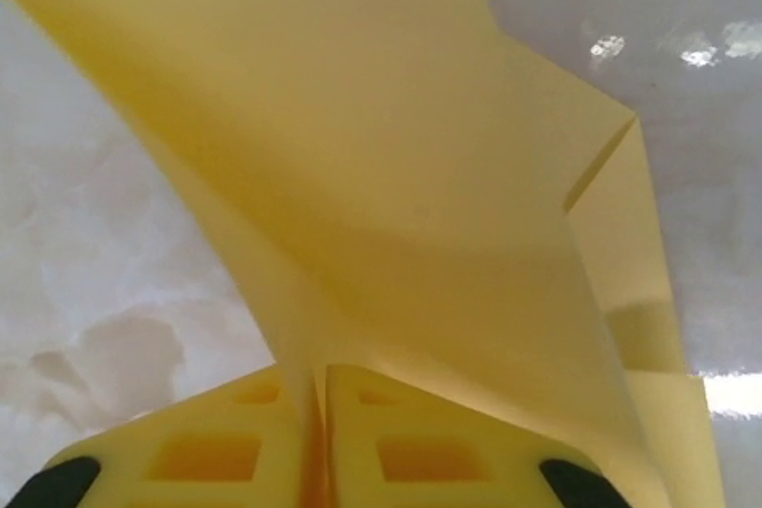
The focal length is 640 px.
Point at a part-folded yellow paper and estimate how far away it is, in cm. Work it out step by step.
Location: (424, 205)
Edge pixels: (261, 326), (594, 90)
Size in the image = √((594 − 261)² + (326 − 90)²) = 408 px
Physical size ≈ 7.7 cm
Depth = focal length × physical size / size in the image = 640 × 7.7 / 408 = 12.1 cm
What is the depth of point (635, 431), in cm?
11.2
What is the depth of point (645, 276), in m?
0.107
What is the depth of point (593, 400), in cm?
11.2
